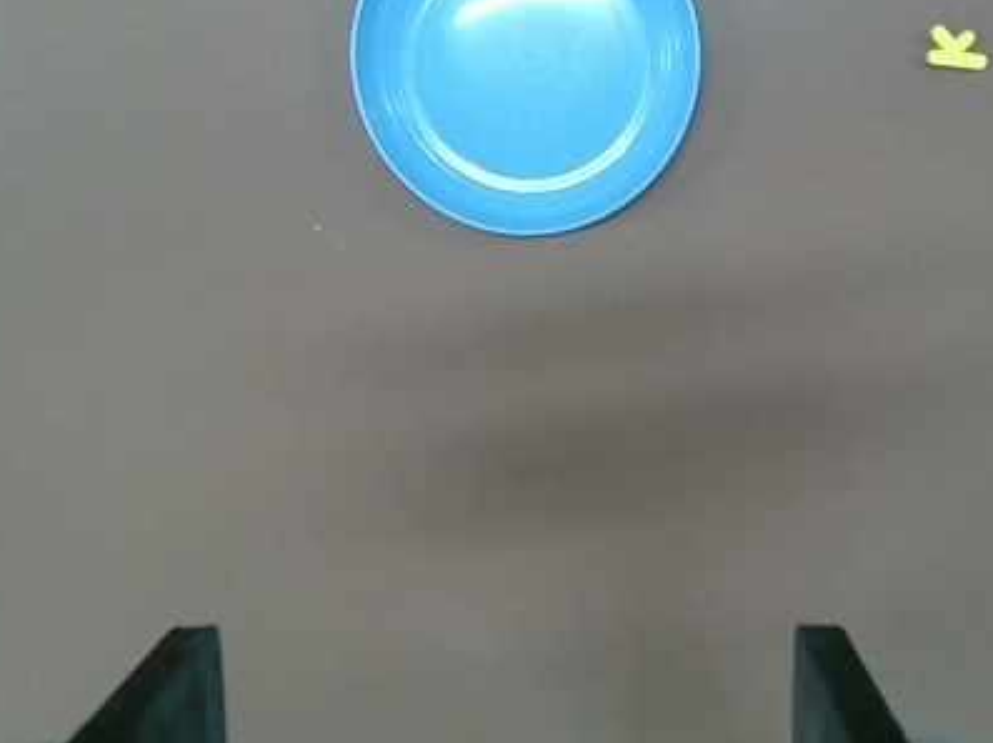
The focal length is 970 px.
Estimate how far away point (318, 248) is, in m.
0.597
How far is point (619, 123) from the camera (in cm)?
56.5
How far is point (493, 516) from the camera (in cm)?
63.0
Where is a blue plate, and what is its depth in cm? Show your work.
Position in the image: (524, 18)
Edges: (353, 56), (699, 56)
Apparent size = 699 - 353 = 346 px
Real size ≈ 19.6 cm
Distance from the camera = focal length · real size / apparent size = 970 · 19.6 / 346 = 54.9 cm
